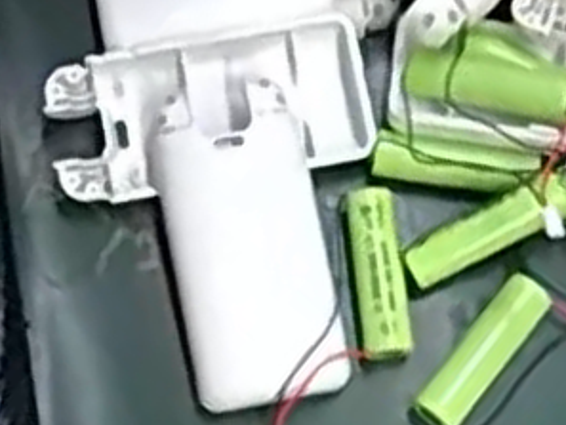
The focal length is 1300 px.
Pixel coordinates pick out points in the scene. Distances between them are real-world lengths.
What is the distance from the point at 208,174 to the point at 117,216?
1.39 inches

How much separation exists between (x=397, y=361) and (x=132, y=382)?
7.8 centimetres

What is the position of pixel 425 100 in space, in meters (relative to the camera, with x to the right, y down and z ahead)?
(0.043, -0.034, 0.394)

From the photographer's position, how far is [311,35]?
400 mm

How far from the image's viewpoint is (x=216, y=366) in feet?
1.22

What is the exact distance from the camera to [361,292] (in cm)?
37.5

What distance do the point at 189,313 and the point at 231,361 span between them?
0.02 m

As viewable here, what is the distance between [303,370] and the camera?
1.202 feet

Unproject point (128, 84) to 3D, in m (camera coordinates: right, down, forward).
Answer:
(-0.048, -0.039, 0.399)

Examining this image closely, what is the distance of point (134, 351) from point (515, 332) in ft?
0.36

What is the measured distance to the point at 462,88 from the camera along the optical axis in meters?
0.39

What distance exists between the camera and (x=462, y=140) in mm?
387

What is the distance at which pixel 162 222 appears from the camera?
388mm

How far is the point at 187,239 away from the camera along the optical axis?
1.236ft

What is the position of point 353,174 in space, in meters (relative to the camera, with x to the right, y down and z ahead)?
(0.021, -0.011, 0.393)

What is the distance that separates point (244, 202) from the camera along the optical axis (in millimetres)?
374

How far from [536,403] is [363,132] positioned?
94mm

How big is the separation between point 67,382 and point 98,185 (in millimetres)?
58
